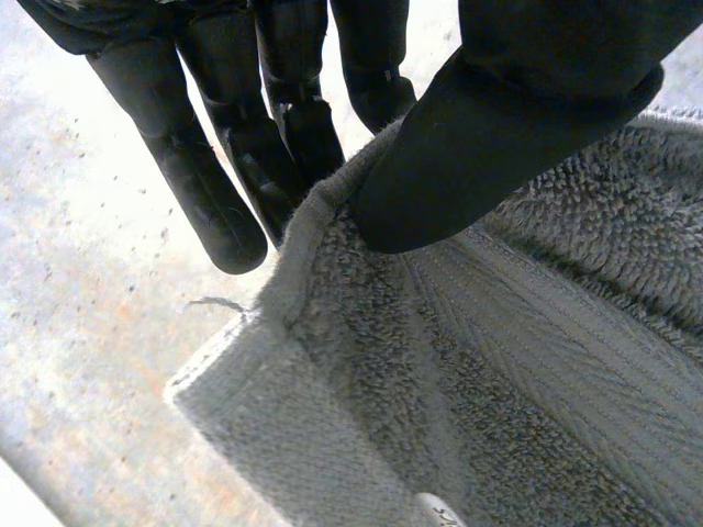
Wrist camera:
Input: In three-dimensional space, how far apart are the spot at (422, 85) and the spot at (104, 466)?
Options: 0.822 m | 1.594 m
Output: 0.822 m
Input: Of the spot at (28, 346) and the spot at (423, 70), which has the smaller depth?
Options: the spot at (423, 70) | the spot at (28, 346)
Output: the spot at (28, 346)
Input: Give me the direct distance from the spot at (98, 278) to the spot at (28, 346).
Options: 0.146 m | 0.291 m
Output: 0.146 m
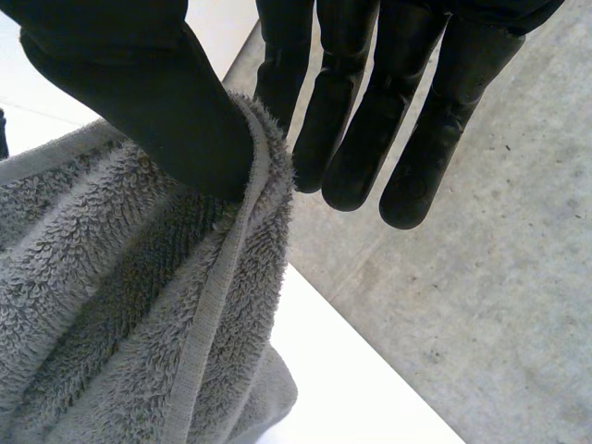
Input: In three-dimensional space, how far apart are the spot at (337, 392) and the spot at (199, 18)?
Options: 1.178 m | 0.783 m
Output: 0.783 m
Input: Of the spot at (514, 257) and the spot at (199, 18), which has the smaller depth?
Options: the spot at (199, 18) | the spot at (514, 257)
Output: the spot at (514, 257)
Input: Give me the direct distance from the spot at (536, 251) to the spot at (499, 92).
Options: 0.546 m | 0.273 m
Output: 0.273 m
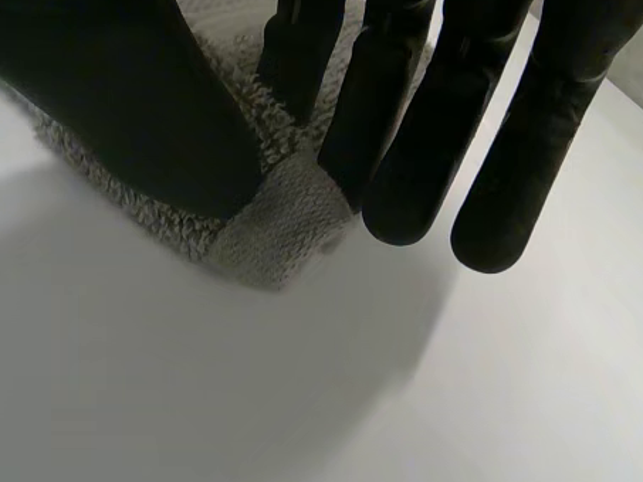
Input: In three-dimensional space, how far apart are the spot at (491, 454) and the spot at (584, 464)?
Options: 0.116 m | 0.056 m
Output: 0.056 m
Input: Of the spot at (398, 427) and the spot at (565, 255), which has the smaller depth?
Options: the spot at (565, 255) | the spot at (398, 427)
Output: the spot at (398, 427)
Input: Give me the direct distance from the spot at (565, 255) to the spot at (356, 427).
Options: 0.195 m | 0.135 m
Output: 0.195 m
